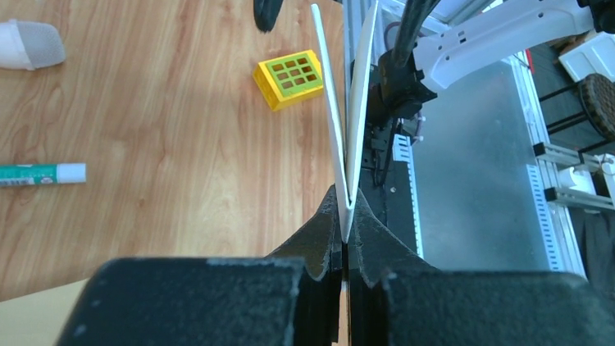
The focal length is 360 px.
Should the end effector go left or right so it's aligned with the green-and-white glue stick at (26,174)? left
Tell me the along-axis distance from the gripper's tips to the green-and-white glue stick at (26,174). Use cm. 11.0
